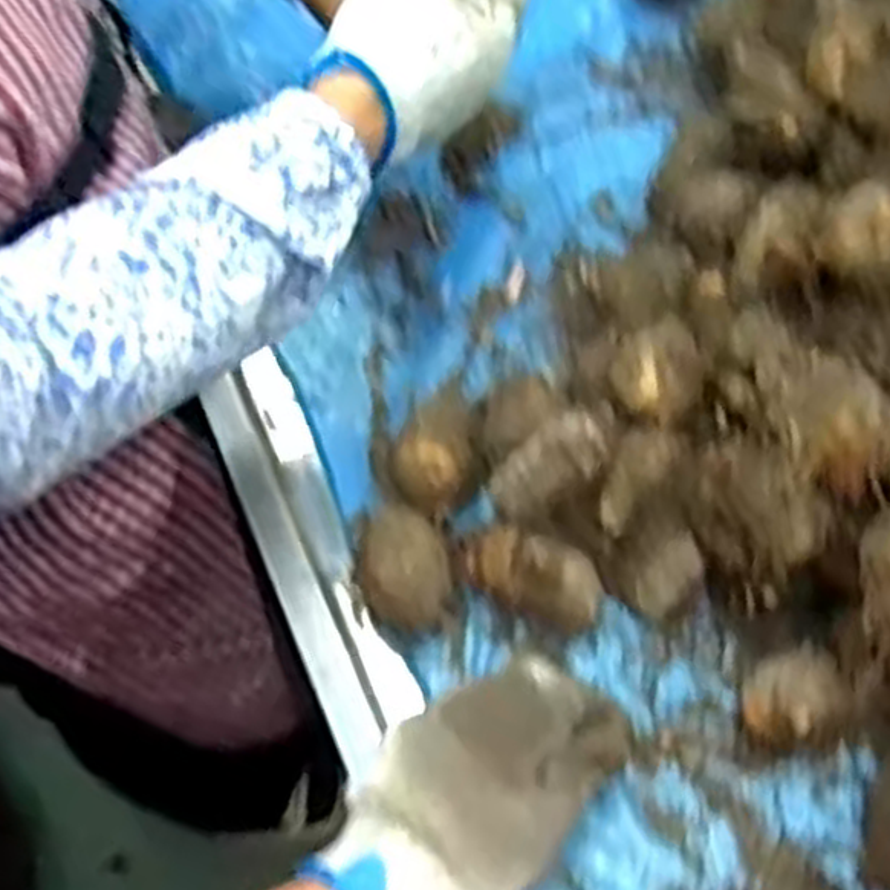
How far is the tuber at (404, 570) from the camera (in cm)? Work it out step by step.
Opposite edges: (404, 506), (405, 634)
Real span ≈ 6.0 cm
Span in pixels = √((405 - 404)² + (634 - 506)²) = 128 px
Focal length ≈ 1180 px
Distance = focal length · real span / span in pixels = 1180 · 6.0 / 128 = 55.3 cm
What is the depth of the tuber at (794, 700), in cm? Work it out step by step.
Opposite edges: (737, 700), (851, 700)
Real span ≈ 5.1 cm
Span in pixels = 851 - 737 = 114 px
Distance = focal length · real span / span in pixels = 1180 · 5.1 / 114 = 52.8 cm
